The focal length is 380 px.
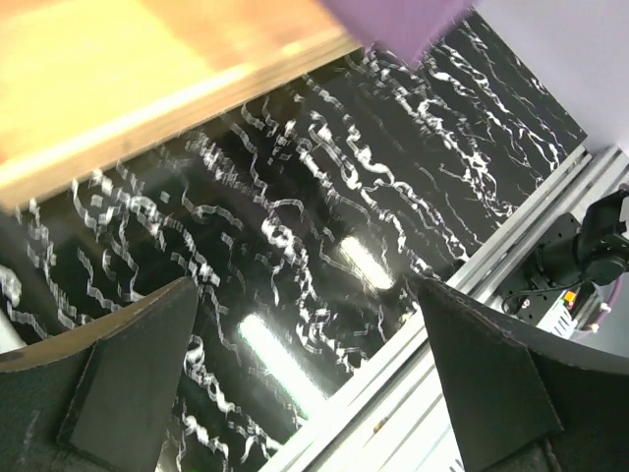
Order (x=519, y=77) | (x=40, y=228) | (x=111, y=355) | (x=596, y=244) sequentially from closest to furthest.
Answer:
1. (x=111, y=355)
2. (x=40, y=228)
3. (x=596, y=244)
4. (x=519, y=77)

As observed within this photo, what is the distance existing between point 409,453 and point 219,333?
0.806 ft

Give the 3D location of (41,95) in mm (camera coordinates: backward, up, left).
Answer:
(-422, 160, 306)

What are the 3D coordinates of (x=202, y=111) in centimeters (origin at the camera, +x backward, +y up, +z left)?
(-45.7, 15.3, 13.5)

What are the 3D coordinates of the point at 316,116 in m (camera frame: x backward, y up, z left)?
(-0.523, 0.168, -0.002)

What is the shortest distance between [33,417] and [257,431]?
1.183 feet

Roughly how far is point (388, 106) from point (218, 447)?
48.8 centimetres

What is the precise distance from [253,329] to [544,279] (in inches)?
15.96

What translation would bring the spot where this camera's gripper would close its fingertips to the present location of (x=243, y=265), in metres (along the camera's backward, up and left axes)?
(-0.284, -0.009, 0.080)

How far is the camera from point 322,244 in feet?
1.534

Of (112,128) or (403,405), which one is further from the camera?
(403,405)

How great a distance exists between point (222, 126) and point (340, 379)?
334 mm

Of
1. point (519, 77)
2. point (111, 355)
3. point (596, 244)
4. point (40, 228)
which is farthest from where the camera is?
point (519, 77)

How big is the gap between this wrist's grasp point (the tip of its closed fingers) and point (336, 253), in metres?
0.321

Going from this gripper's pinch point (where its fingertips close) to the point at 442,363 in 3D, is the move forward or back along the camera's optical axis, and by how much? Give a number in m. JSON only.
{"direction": "back", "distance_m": 0.018}

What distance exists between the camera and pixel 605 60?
2.027 ft

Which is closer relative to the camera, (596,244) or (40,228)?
(40,228)

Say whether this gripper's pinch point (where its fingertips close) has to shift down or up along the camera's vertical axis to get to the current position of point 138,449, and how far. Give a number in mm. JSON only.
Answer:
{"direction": "down", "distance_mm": 37}

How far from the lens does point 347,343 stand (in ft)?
1.437

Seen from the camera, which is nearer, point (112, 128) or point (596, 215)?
point (112, 128)

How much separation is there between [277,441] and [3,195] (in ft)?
1.170

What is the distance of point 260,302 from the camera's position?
42.6cm

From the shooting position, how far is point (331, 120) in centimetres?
52.8

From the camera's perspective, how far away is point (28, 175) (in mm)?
357

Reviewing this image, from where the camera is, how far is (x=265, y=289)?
432 mm

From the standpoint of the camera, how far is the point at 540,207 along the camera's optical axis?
587 mm

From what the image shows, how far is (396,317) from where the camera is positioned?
1.524ft
